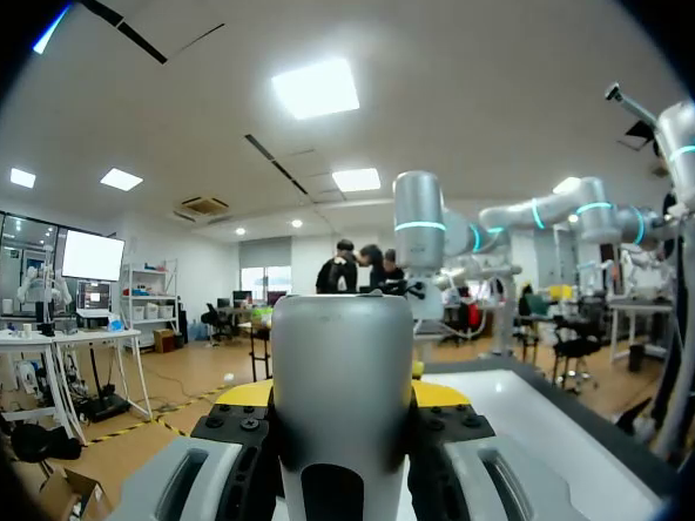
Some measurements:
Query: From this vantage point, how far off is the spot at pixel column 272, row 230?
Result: Around 203.8 inches.
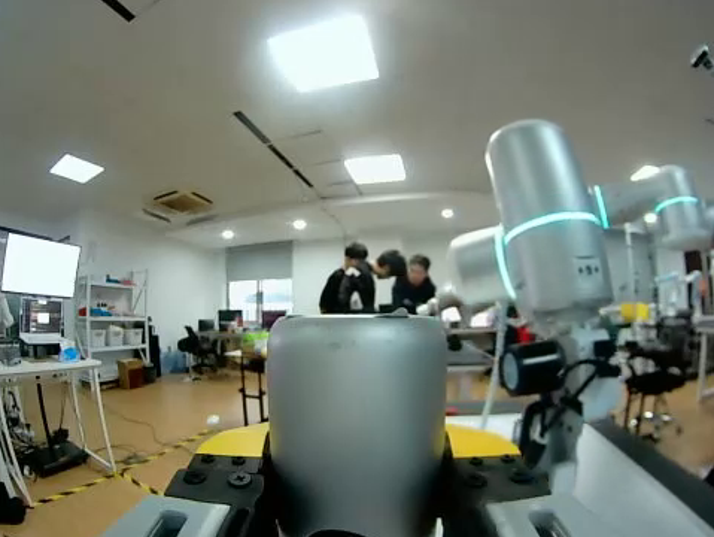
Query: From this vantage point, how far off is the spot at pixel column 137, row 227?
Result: Around 165.0 inches.
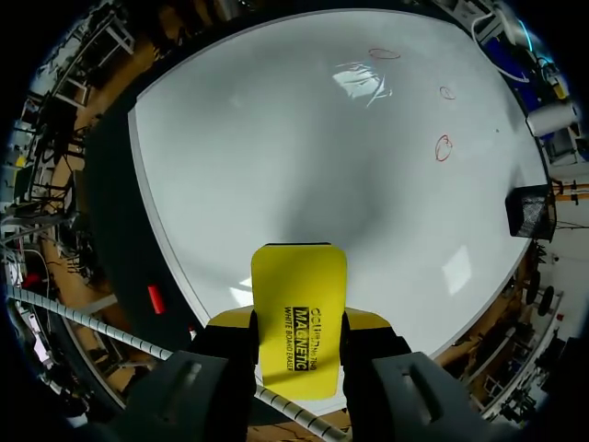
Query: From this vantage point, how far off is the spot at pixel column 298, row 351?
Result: Around 3.3 inches.
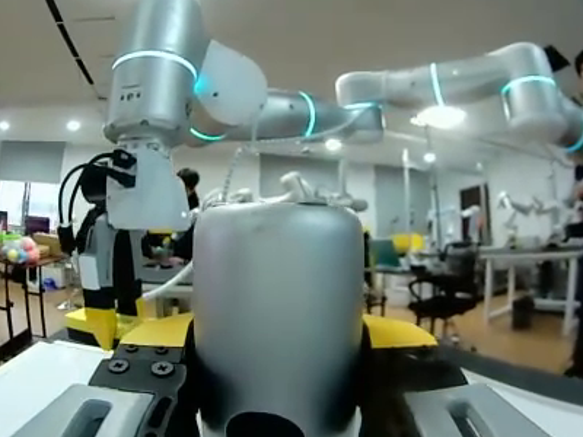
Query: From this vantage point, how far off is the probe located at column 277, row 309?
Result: Around 2.9 inches.
